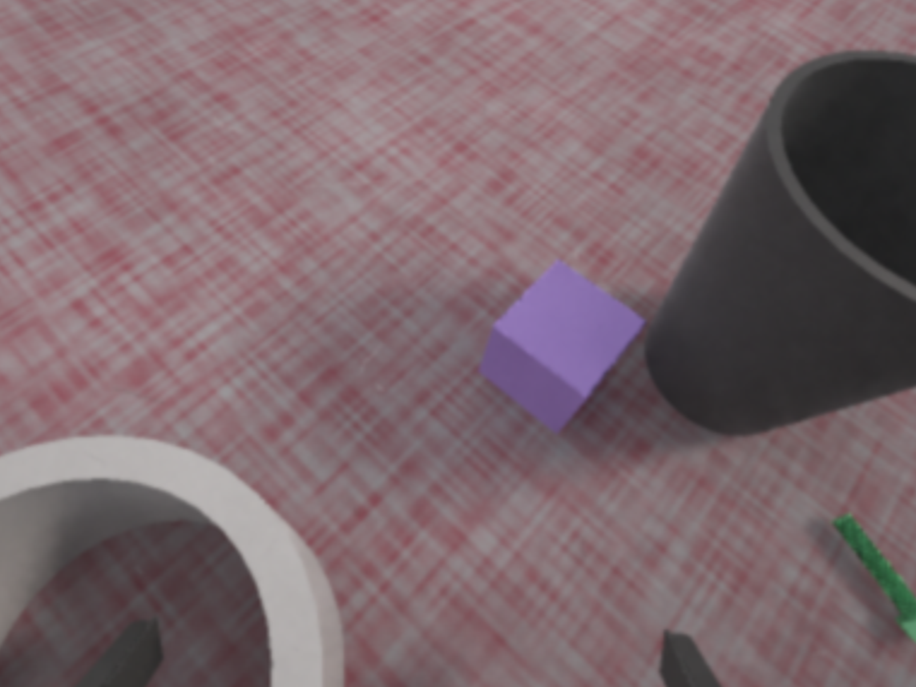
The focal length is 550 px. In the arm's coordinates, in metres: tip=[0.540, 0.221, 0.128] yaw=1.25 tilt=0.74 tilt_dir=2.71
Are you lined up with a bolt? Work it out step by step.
Bolt: at (909, 611)
Spot straight below the gripper: (404, 640)
Gap right in the picture ≈ 0.136 m
Gap up in the picture ≈ 0.009 m
Picture right, in the arm's axes = (cos(yaw), sin(yaw)) = (cos(1.25), sin(1.25)) = (0.315, 0.949)
Picture up, in the arm's axes = (-sin(yaw), cos(yaw)) = (-0.949, 0.315)
Move = gap right × picture right + gap up × picture up = 0.136 × (0.315, 0.949) + 0.009 × (-0.949, 0.315) = (0.034, 0.132) m
New position = tip + move = (0.540, 0.221) + (0.034, 0.132) = (0.574, 0.353) m
Distance to move = √(0.034² + 0.132²) = 0.136 m
Lined up (within 0.02 m)? 0.136 ≥ 0.02, so no
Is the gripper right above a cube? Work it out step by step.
Cube: at (558, 344)
Spot straight below the gripper: (404, 640)
Gap right in the picture ≈ 0.038 m
Gap up in the picture ≈ 0.072 m
Picture right, in the arm's axes = (cos(yaw), sin(yaw)) = (cos(1.25), sin(1.25)) = (0.315, 0.949)
Picture up, in the arm's axes = (-sin(yaw), cos(yaw)) = (-0.949, 0.315)
Move = gap right × picture right + gap up × picture up = 0.038 × (0.315, 0.949) + 0.072 × (-0.949, 0.315) = (-0.056, 0.059) m
New position = tip + move = (0.540, 0.221) + (-0.056, 0.059) = (0.484, 0.280) m
Distance to move = √((-0.056)² + 0.059²) = 0.081 m
Lined up (within 0.02 m)? 0.081 ≥ 0.02, so no
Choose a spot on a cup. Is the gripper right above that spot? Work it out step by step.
Cup: at (902, 198)
Spot straight below the gripper: (404, 640)
Gap right in the picture ≈ 0.125 m
Gap up in the picture ≈ 0.105 m
Picture right, in the arm's axes = (cos(yaw), sin(yaw)) = (cos(1.25), sin(1.25)) = (0.315, 0.949)
Picture up, in the arm's axes = (-sin(yaw), cos(yaw)) = (-0.949, 0.315)
Move = gap right × picture right + gap up × picture up = 0.125 × (0.315, 0.949) + 0.105 × (-0.949, 0.315) = (-0.060, 0.152) m
New position = tip + move = (0.540, 0.221) + (-0.060, 0.152) = (0.480, 0.373) m
Distance to move = √((-0.060)² + 0.152²) = 0.163 m
Lined up (within 0.02 m)? 0.163 ≥ 0.02, so no
